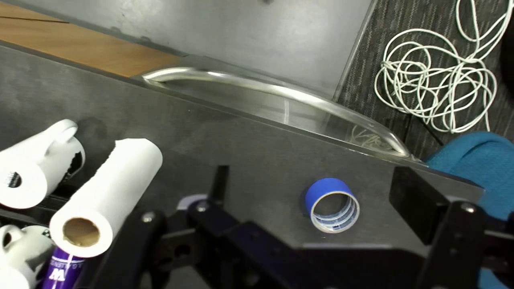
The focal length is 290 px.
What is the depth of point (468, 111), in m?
1.404
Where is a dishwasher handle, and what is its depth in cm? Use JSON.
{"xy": [177, 73], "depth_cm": 54.4}
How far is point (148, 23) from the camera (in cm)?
125.9
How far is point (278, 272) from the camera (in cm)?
7.5
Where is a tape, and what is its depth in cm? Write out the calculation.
Position in the image: (334, 223)
Opposite edges: (319, 180), (344, 230)
Apparent size = √((344 - 319)² + (230 - 180)²) = 56 px
True size ≈ 10.1 cm
Depth = focal length × true size / apparent size = 290 × 10.1 / 56 = 52.3 cm
